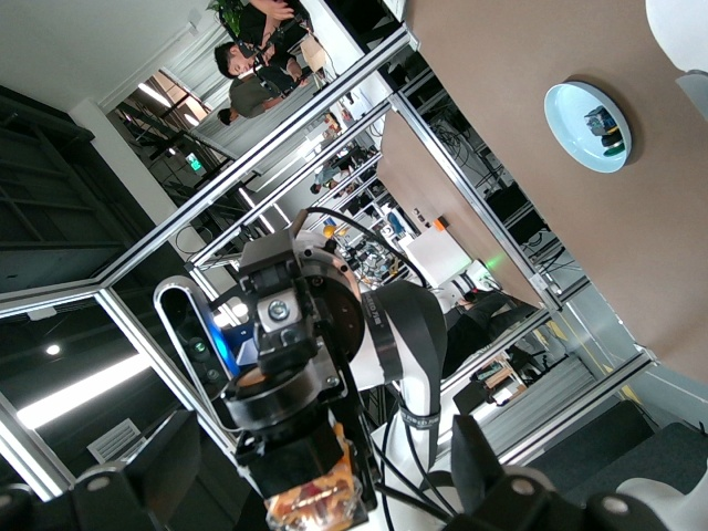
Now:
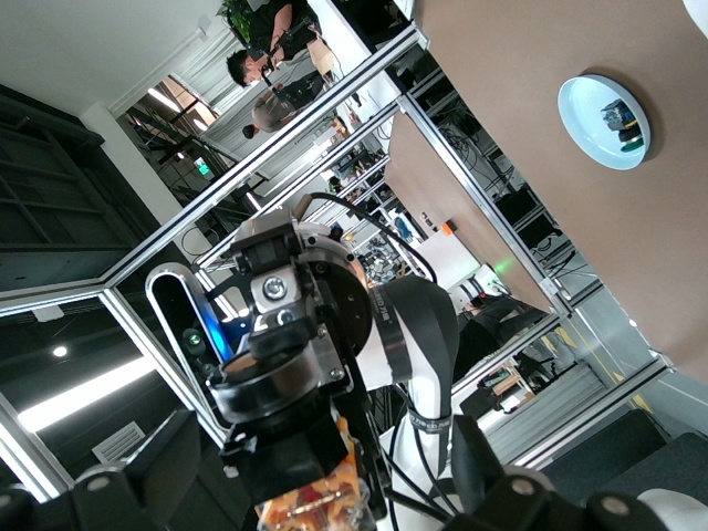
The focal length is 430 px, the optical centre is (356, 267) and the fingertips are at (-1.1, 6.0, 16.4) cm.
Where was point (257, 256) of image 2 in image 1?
[262, 279]
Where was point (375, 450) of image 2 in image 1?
[367, 450]
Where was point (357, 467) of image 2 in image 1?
[352, 466]
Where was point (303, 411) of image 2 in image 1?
[305, 419]
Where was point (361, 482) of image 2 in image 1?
[354, 479]
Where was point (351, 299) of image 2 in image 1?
[345, 310]
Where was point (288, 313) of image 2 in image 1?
[290, 332]
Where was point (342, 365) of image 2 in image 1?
[337, 372]
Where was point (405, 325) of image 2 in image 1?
[396, 329]
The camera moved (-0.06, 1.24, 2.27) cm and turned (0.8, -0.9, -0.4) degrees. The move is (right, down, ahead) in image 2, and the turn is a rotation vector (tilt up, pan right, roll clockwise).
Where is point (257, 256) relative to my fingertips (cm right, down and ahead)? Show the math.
Same point in image 1: (262, 279)
Lens distortion: small
With the camera's turn undone = (262, 279) rotated by (-0.8, 0.9, 0.4) degrees = (269, 284)
Disparity in y = 284 - 256 = 28 px
Pixels from centre = 284 - 267 = 17 px
Depth = (focal length * move down - pixels from centre * move ahead) / disparity = (430 * 1.24 - 17 * 2.27) / 28 = (533.2 - 38.59) / 28 = 494.61 / 28 = 17.7 cm
Right of the camera = (x - centre x) * depth / focal length = (257 - 356) * 17.7 / 430 = -4.1 cm
Down from the camera = (y - centre y) * depth / focal length = (256 - 267) * 17.7 / 430 = -0.5 cm
Offset = (right, down, depth) - fingertips = (-4.1, -0.5, 17.7) - (-1.1, 6.0, 16.4) = (-3.0, -6.5, 1.3) cm
Would closing now pinch that exact spot? no
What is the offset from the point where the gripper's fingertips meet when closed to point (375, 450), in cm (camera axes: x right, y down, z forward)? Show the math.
Same point in image 1: (367, 450)
Lens distortion: small
With the camera's turn undone = (367, 450) rotated by (-0.8, 0.9, 0.4) degrees = (373, 457)
Disparity in y = 457 - 450 = 7 px, too small to triangulate
Estimated depth: about 21.0 cm
Right of the camera = (x - centre x) * depth / focal length = (375 - 356) * 21.0 / 430 = 0.9 cm
Down from the camera = (y - centre y) * depth / focal length = (450 - 267) * 21.0 / 430 = 8.9 cm
Offset = (right, down, depth) - fingertips = (0.9, 8.9, 21.0) - (-1.1, 6.0, 16.4) = (2.0, 2.9, 4.6) cm
Would closing now pinch that exact spot? no
